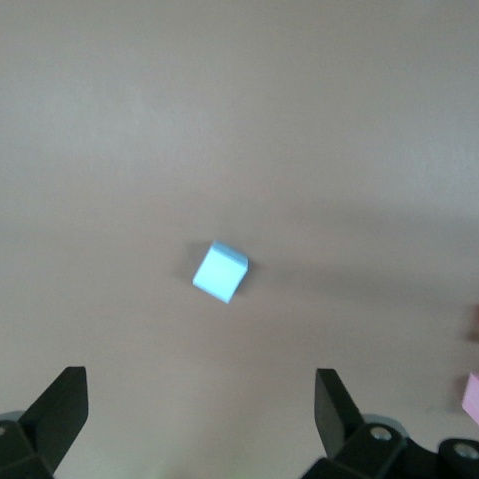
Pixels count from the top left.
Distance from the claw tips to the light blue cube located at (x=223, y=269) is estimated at 399 mm.
